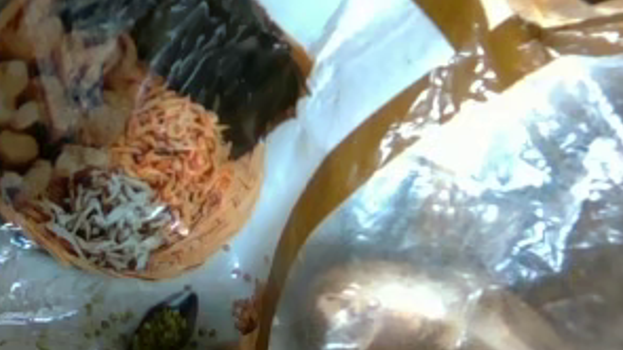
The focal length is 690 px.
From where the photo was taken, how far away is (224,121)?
0.07 meters

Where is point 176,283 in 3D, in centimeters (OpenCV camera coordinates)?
(-1.6, 1.3, 8.1)

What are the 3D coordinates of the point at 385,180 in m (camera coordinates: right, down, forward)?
(0.008, 0.001, 0.085)

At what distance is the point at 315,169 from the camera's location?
8.1 centimetres

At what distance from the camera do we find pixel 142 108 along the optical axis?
0.228 feet

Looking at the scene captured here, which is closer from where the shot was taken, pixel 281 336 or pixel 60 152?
pixel 60 152

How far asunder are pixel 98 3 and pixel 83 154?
0.052ft

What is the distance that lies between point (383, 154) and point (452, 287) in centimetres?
2.3

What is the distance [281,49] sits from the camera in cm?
7.3

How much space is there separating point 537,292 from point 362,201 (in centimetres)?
3.0

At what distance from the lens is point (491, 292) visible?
0.10m

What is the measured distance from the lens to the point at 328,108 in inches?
3.09

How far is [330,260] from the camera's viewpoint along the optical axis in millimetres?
88

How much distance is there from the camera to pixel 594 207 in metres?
0.10

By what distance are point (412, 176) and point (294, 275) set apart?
0.02m

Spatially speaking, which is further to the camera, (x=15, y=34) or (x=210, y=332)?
(x=210, y=332)

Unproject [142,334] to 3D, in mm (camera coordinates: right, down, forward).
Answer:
(-21, 20, 83)

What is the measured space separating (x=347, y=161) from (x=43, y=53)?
3.7 centimetres

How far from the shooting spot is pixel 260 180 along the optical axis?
79mm

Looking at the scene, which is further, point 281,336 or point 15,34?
point 281,336
